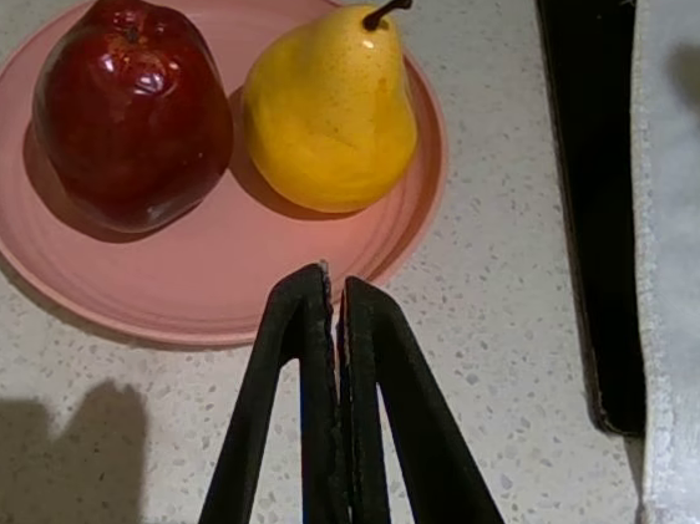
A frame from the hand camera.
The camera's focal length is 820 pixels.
1. Is the breadth of the pear smaller than 10 centimetres?
Yes.
2. need distance the pink plate to the apple
Straight line: 7.8 centimetres.
3. When you look at this photo, can you tell me which of the two, the pink plate or the apple, is positioned farther away from the camera that took it?
the pink plate
4. Do you know how wide the apple is?
My estimate is 7.0 centimetres.
5. Camera-to-pear range?
29.2 centimetres from the camera.
